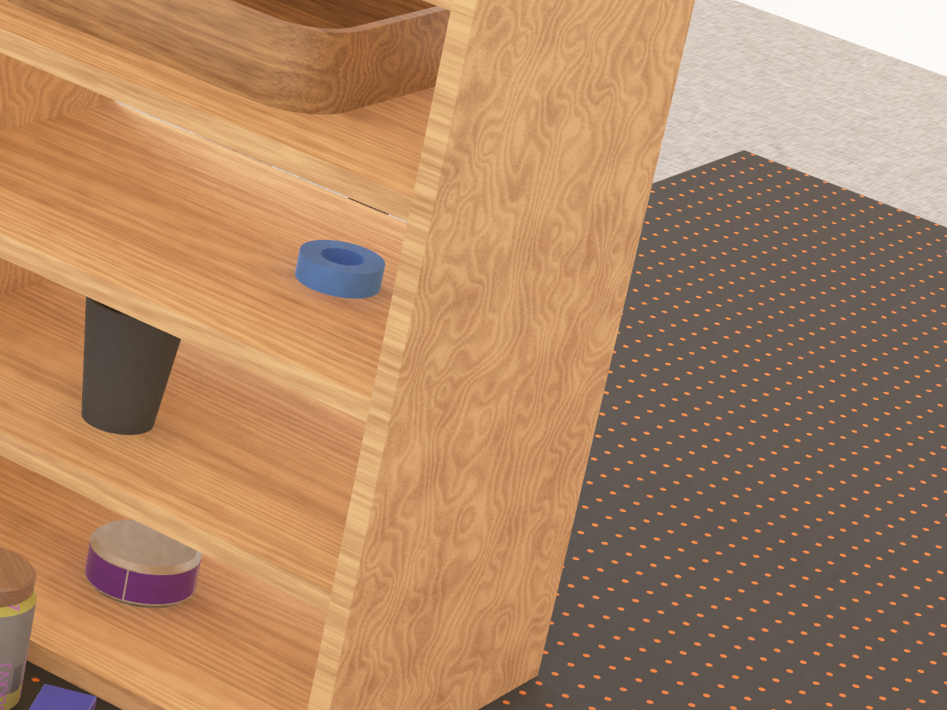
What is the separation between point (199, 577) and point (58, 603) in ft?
0.429

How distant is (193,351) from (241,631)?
9.33 inches

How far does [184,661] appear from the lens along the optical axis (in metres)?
2.445

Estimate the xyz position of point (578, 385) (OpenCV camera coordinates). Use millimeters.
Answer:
(77, 22, 2444)

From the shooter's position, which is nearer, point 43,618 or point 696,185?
point 43,618

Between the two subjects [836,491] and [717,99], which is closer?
[836,491]

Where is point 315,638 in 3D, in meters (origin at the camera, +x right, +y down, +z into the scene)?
(-0.119, 0.213, 2.520)

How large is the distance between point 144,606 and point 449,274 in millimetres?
447

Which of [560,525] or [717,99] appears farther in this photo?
[717,99]

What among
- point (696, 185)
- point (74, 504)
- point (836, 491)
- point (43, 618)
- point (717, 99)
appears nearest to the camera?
point (43, 618)

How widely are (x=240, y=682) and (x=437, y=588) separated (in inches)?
6.81

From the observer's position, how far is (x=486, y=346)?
7.528 feet

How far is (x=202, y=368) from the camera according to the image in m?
2.582

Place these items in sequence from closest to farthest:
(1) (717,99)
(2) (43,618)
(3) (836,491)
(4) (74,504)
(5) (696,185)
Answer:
1. (2) (43,618)
2. (4) (74,504)
3. (3) (836,491)
4. (5) (696,185)
5. (1) (717,99)

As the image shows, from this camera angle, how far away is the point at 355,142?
88.35 inches

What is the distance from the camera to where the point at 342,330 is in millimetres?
2319

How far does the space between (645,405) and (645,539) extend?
0.982 ft

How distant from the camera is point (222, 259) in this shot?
7.869 ft

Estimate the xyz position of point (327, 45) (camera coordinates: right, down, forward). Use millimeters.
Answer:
(-99, -209, 2262)

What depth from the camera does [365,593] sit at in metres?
2.276

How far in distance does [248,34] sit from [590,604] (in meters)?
0.654

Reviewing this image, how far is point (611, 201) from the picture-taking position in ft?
7.800

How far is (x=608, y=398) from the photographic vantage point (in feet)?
10.240
